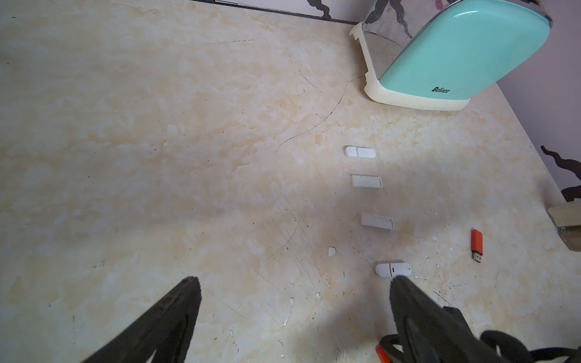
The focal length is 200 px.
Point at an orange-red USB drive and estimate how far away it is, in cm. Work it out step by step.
Position in the image: (477, 243)
Edge pixels: (477, 230), (477, 261)
Size in pixels = 261 - 230 = 31 px
True size ≈ 5.2 cm
Distance = focal length · true size / size in pixels = 200 · 5.2 / 31 = 33.5 cm
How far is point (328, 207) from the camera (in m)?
0.304
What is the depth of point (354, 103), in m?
0.388
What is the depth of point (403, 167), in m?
0.376
